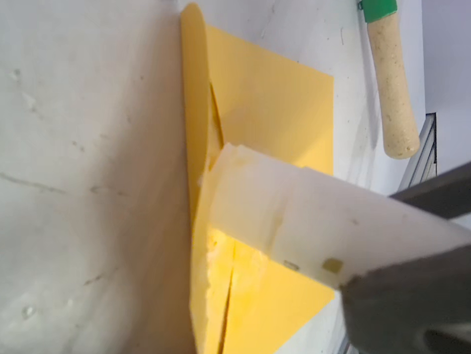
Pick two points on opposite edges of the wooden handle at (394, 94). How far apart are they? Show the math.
Actual size ≈ 8.7 cm
Opposite edges: (384, 17), (403, 158)
Size in the image = √((403 - 384)² + (158 - 17)²) = 142 px
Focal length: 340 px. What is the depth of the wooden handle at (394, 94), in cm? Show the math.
Depth = focal length · actual size / size in the image = 340 · 8.7 / 142 = 20.8 cm
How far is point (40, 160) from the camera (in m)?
0.063
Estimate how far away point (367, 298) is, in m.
0.070
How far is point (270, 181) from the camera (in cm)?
8.6
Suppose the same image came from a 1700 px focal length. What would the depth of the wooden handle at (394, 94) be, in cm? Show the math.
Depth = focal length · actual size / size in the image = 1700 · 8.7 / 142 = 104.2 cm
